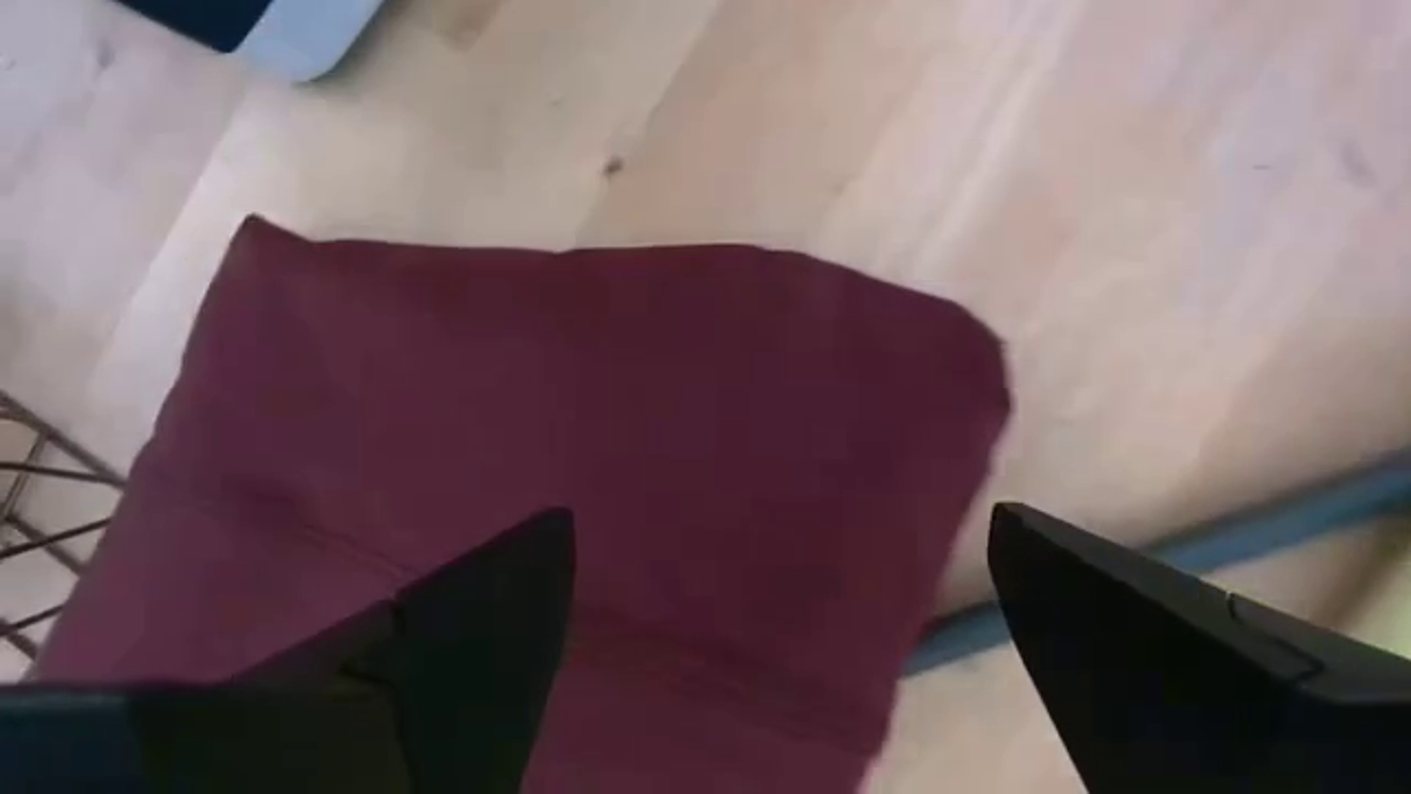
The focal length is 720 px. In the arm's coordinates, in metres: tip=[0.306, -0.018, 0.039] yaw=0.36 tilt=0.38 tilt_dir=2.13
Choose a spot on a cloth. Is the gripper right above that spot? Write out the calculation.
Cloth: pixel (722, 395)
Going straight down, the gripper lands at: (775, 502)
Error right in the image ≈ -0.011 m
Error up in the image ≈ 0.022 m
Image right, in the arm's axes = (cos(yaw), sin(yaw)) = (cos(0.36), sin(0.36)) = (0.936, 0.352)
Image up, in the arm's axes = (-sin(yaw), cos(yaw)) = (-0.352, 0.936)
Move = error right × image right + error up × image up = -0.011 × (0.936, 0.352) + 0.022 × (-0.352, 0.936) = (-0.018, 0.017) m
Goal = tip + move = (0.306, -0.018) + (-0.018, 0.017) = (0.288, -0.001) m
Length of the move = √((-0.018)² + 0.017²) = 0.025 m
Lined up (within 0.02 m)? 0.025 ≥ 0.02, so no
